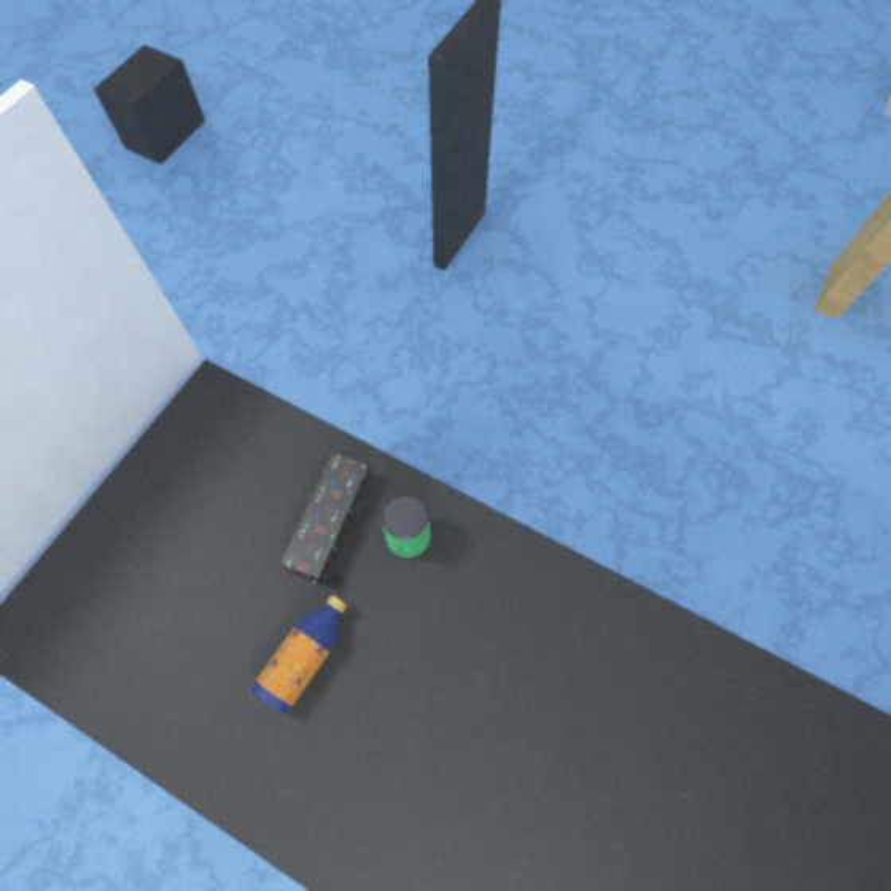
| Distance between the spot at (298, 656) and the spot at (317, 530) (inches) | 7.8 |
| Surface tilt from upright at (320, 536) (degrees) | 90 |
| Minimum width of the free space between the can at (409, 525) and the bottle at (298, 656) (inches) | 4.6 |
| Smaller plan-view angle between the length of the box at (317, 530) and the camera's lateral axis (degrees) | 70 |
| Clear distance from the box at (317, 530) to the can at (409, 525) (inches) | 2.5 |
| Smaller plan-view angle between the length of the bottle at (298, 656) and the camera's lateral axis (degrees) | 57 |
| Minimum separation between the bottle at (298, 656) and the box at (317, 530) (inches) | 1.2 |
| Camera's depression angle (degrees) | 65 |
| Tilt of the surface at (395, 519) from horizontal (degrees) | 0 |
